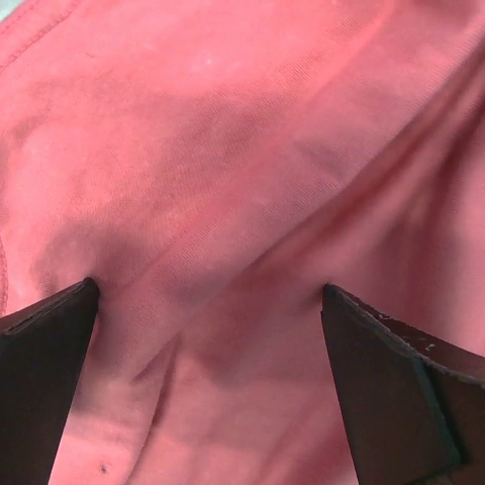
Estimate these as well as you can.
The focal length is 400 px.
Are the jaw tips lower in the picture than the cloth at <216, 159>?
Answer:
yes
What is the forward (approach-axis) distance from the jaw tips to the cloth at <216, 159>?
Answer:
about 0.030 m
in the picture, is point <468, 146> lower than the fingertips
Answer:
no
